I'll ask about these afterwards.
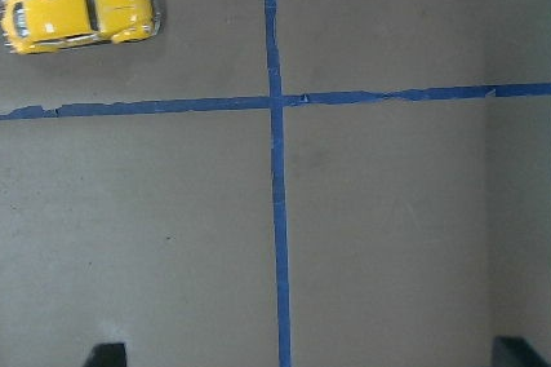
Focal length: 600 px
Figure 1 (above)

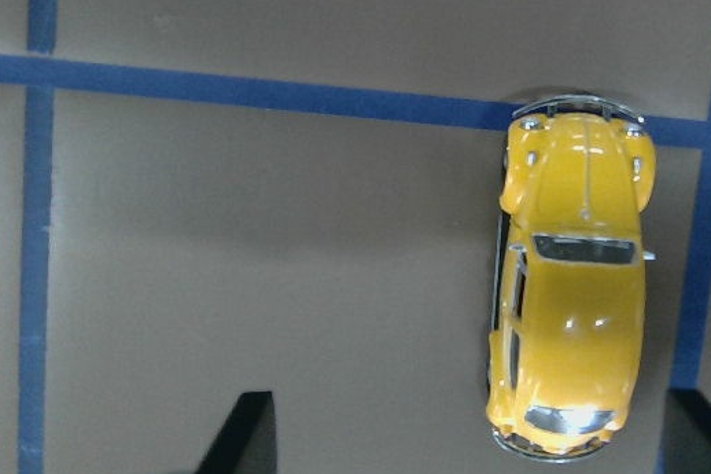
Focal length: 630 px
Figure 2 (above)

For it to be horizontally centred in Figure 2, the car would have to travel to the left.
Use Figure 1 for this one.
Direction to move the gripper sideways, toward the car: left.
